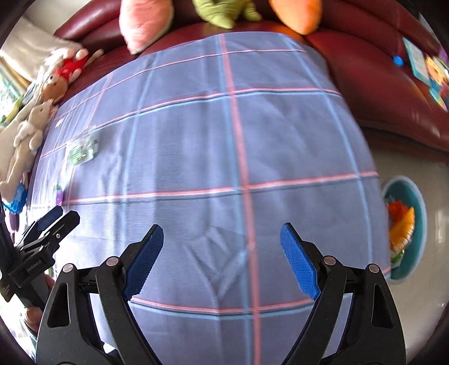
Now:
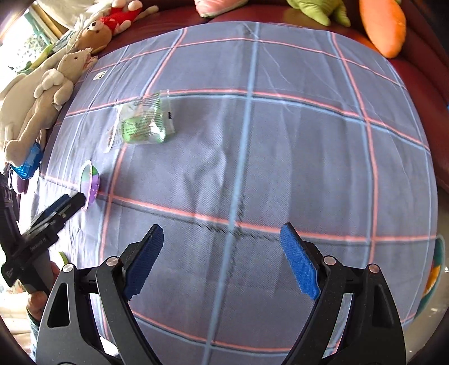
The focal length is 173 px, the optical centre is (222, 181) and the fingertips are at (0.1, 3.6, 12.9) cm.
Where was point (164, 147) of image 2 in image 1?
[93, 161]
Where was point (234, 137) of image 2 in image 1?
[126, 143]
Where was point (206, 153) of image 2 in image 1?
[112, 158]
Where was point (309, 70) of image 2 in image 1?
[186, 75]
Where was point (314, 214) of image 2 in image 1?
[175, 178]
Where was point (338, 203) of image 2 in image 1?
[195, 165]
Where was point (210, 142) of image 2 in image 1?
[114, 151]
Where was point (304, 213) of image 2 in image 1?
[167, 178]
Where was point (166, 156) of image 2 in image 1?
[94, 166]
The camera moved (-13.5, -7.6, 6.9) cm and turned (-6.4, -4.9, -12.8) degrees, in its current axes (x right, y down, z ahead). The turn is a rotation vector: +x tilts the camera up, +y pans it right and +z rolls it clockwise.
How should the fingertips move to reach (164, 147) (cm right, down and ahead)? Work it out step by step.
Match in image 1: (93, 161)
Lens distortion: too large to triangulate
Estimated depth ~ 20.5 cm
Right of the camera ~ -7.3 cm
Down from the camera ~ -4.3 cm
From the fingertips = (right, down, depth) - fingertips = (-7.3, -4.3, 20.5) - (0.1, 3.6, 12.9) = (-7.4, -7.9, 7.6) cm
Would closing now pinch that exact spot? no
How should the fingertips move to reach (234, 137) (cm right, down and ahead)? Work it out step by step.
Match in image 1: (126, 143)
Lens distortion: too large to triangulate
Estimated depth ~ 19.3 cm
Right of the camera ~ 1.4 cm
Down from the camera ~ -5.1 cm
From the fingertips = (right, down, depth) - fingertips = (1.4, -5.1, 19.3) - (0.1, 3.6, 12.9) = (1.3, -8.7, 6.4) cm
Would closing now pinch that exact spot? no
